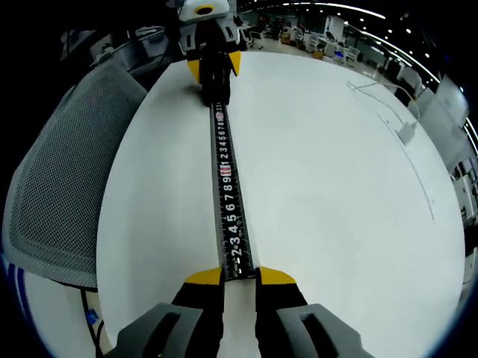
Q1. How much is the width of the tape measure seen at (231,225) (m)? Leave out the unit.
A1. 0.026

